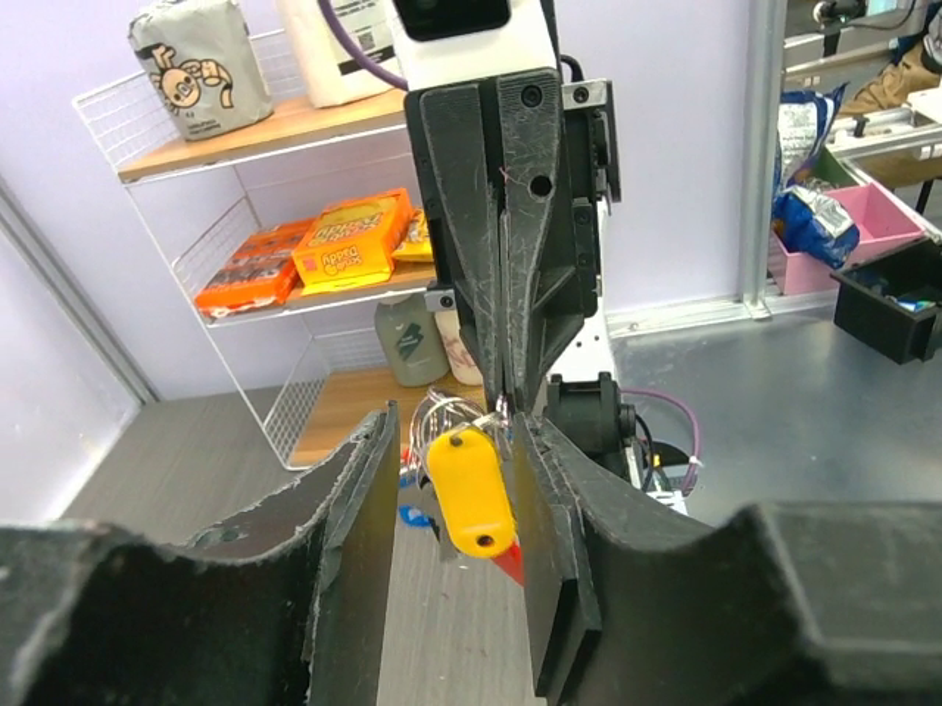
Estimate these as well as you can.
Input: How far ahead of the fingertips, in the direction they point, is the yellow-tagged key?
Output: 0.5 centimeters
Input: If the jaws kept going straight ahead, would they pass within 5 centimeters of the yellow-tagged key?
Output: yes
